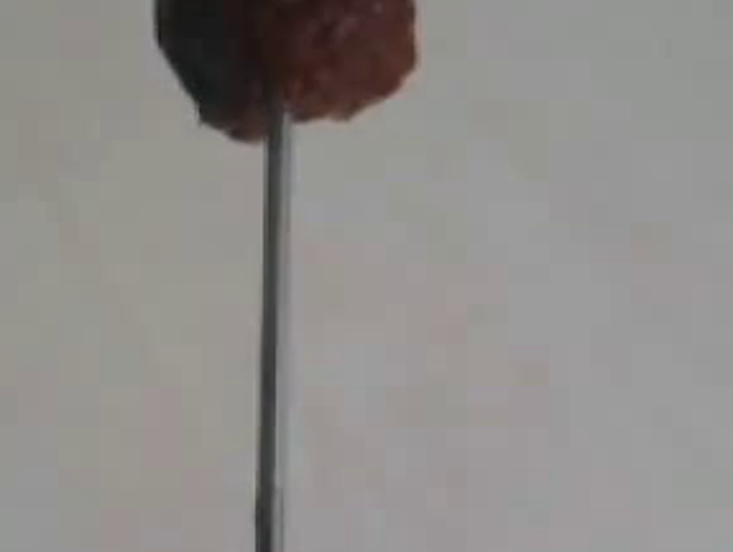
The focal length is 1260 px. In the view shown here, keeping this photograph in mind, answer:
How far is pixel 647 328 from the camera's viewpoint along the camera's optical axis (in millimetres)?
275

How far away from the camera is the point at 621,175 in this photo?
0.276 metres

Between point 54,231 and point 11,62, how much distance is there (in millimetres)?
34

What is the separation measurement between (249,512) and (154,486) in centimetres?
2.0

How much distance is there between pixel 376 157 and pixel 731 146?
7.9 centimetres

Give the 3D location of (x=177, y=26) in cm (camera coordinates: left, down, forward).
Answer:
(1.6, -2.2, 11.0)

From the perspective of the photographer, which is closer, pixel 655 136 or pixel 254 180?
pixel 254 180

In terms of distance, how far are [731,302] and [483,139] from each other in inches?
2.56

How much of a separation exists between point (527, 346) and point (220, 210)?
70 mm

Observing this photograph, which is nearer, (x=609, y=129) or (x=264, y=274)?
(x=264, y=274)

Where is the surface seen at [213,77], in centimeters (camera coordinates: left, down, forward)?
(1.3, -1.7, 10.7)

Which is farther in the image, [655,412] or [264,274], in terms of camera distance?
[655,412]

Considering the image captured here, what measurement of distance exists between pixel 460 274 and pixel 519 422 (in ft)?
0.109

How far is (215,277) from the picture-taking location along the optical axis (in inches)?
9.90

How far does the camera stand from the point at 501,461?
0.264 m

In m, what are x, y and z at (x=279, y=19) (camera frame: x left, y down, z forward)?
(0.007, -0.021, 0.105)

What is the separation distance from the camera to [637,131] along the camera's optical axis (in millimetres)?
278

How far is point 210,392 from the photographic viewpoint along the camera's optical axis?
24.9 centimetres

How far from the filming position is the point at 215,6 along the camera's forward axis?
10.7cm

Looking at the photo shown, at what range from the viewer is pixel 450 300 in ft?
0.866

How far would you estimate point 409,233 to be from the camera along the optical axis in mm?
263
